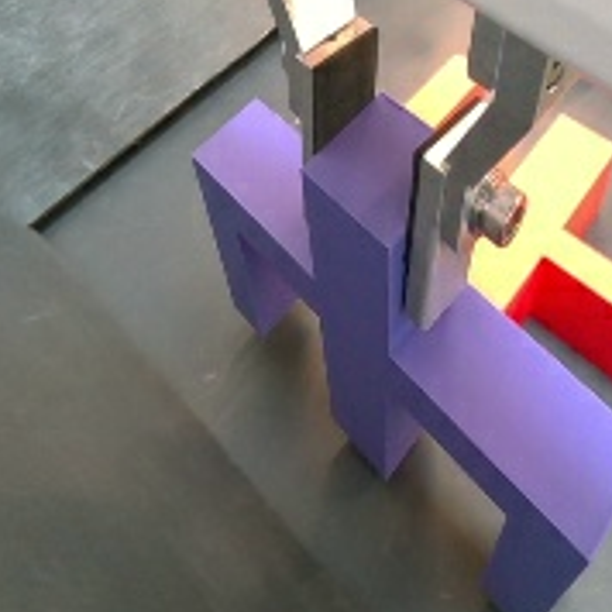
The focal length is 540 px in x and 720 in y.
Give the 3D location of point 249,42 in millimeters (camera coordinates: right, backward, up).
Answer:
(-36, -357, 126)

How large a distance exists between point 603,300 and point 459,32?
0.654 ft

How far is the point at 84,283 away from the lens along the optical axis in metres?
0.28

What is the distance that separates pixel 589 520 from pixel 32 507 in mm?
145

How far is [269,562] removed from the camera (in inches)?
6.96

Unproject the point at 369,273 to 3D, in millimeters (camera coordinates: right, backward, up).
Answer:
(17, -142, 6)

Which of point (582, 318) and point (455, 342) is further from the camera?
point (582, 318)

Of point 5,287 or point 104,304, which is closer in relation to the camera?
point 5,287

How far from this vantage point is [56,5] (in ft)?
1.01

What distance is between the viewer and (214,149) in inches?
8.10

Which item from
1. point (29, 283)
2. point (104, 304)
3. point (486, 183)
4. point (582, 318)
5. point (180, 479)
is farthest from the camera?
point (104, 304)

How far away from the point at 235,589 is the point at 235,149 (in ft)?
0.38

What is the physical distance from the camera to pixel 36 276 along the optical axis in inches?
9.90

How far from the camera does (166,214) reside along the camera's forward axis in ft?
0.98

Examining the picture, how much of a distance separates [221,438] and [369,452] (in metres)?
0.06

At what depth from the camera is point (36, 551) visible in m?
0.13

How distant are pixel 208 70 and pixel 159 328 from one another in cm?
14.2

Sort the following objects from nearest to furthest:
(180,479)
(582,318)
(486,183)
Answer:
(486,183) < (180,479) < (582,318)

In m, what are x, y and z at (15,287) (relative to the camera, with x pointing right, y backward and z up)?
(-0.122, -0.235, 0.006)

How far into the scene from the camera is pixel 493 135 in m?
0.10

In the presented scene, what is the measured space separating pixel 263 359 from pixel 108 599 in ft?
0.40

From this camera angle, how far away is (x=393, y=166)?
0.14m

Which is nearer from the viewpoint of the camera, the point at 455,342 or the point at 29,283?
the point at 455,342
